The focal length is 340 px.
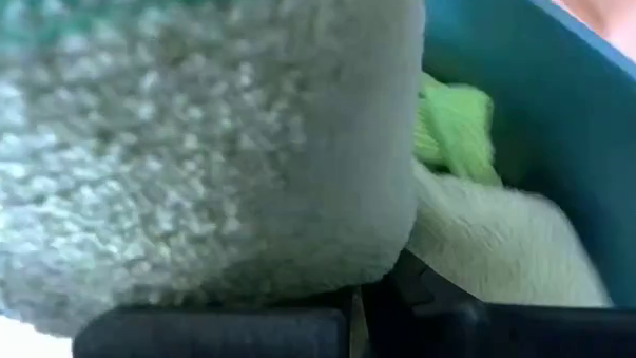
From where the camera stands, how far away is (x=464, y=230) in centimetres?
9.8

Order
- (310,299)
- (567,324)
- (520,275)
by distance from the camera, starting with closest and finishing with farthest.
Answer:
(567,324) → (310,299) → (520,275)

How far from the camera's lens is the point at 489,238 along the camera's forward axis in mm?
99

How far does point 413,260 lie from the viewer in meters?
0.08

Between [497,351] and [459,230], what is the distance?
0.07 m

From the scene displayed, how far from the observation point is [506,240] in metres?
0.10

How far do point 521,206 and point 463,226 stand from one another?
0.079 ft

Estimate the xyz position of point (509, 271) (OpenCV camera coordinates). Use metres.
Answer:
(0.056, 0.027, 0.098)

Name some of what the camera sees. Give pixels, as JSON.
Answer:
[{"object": "pale green towel", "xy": [198, 147]}]

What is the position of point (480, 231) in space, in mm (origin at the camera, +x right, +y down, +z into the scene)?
(48, 16, 99)

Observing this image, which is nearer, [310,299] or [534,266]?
[310,299]

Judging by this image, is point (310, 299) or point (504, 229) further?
point (504, 229)

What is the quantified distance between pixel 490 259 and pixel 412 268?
39mm

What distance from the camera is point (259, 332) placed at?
35 mm

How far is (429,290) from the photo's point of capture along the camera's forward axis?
0.06 meters

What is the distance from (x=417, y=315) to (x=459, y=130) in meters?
0.07

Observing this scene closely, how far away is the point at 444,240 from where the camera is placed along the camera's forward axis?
9.7 cm

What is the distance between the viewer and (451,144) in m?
0.11
